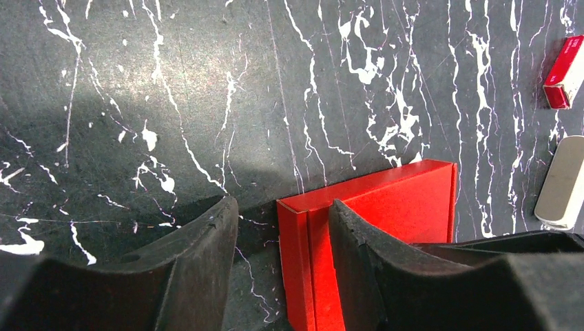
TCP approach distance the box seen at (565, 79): 177 millimetres.
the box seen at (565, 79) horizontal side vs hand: Right.
